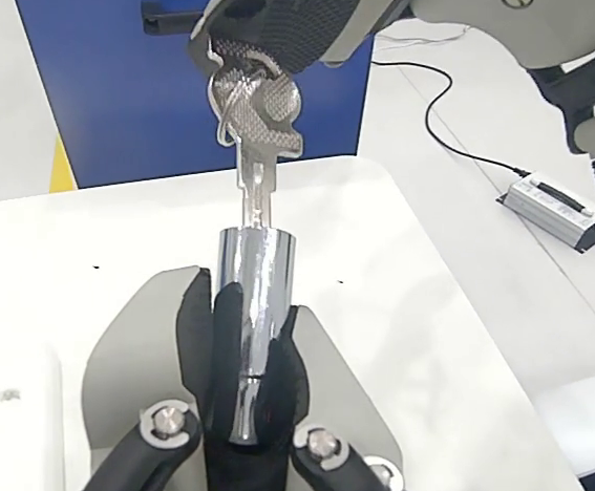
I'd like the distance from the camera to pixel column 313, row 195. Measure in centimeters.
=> 61.9 cm or so.
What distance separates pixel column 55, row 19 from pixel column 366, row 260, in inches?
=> Around 17.1 in.
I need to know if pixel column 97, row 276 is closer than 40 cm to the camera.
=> no
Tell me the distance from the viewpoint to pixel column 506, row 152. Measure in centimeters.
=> About 184.4 cm from the camera.
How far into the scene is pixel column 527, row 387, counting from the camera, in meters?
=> It's roughly 1.139 m from the lens.
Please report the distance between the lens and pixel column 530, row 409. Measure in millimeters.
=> Somewhere near 418 mm.
